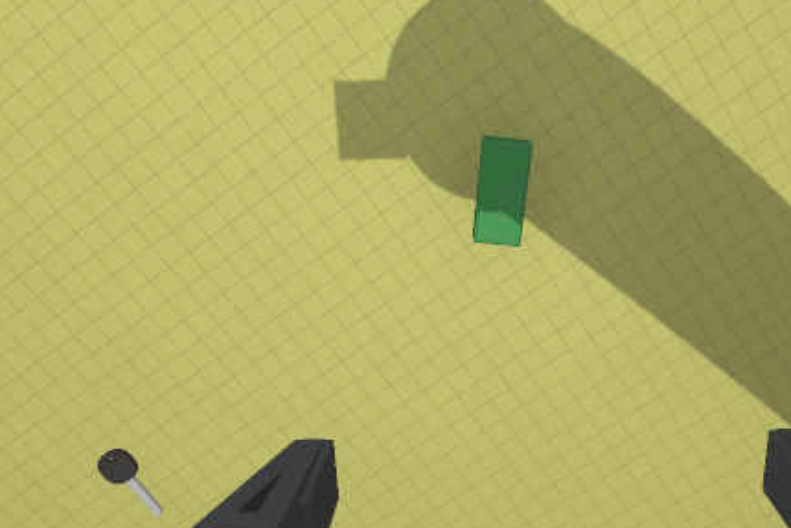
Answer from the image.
Q1. Lateral offset, tool tip to the key?
[A] left: 24 centimeters
[B] right: 24 centimeters
A1. [A]

Q2. State the up/down offset of the key from the gripper's pointing line in the end effector's frame.
[A] down: 19 centimeters
[B] up: 19 centimeters
A2. [A]

Q3. Euclidean distance, fingertips → the block?
[A] 13 centimeters
[B] 20 centimeters
[C] 9 centimeters
[D] 29 centimeters
A3. [D]

Q4. To get the tool pointing straight at the point at (747, 146), which way do I go and by how much?
[A] right: 15 centimeters / up: 2 centimeters
[B] left: 15 centimeters / up: 2 centimeters
A4. [A]

Q5. whats the distance gripper tips -> the point at (103, 405)
[A] 143 centimeters
[B] 64 centimeters
[C] 42 centimeters
[D] 95 centimeters
A5. [C]

Q6. How far does the hand need to go straight ahead to be even with the key?
[A] 70 centimeters
[B] 105 centimeters
[C] 46 centimeters
[D] 31 centimeters
A6. [D]

